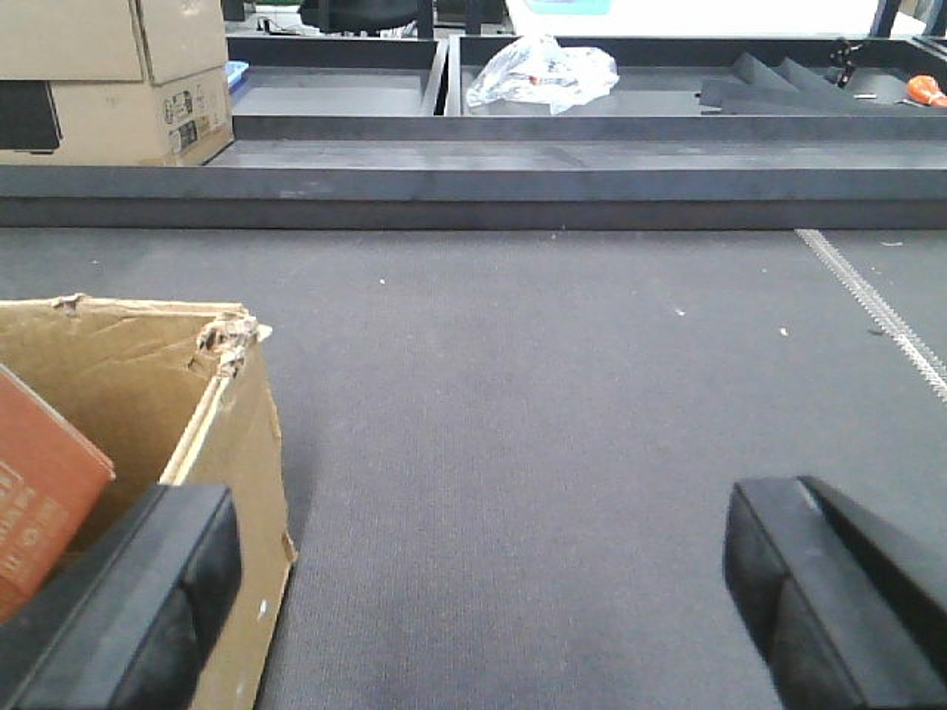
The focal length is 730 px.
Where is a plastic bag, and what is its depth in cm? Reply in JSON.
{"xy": [540, 71], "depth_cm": 151.5}
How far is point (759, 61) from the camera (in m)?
1.690
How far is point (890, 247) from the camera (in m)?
0.842
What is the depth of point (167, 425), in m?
0.412
